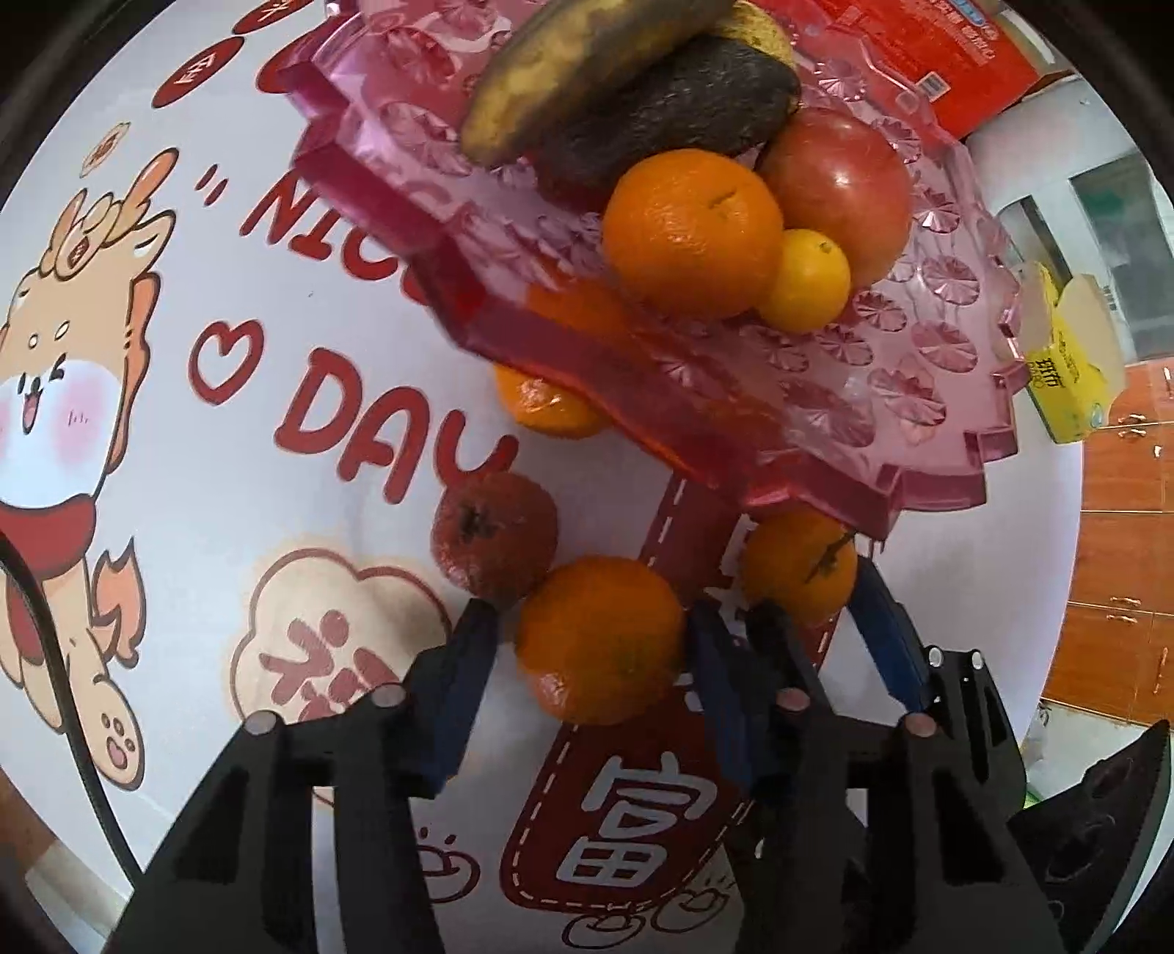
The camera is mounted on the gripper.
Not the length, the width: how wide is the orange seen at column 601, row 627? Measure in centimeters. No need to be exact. 4 centimeters.
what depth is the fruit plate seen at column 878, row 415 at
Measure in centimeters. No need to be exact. 11 centimeters.
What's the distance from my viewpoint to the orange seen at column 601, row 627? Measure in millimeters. 99 millimeters.
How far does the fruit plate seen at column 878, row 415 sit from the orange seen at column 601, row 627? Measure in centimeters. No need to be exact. 10 centimeters.
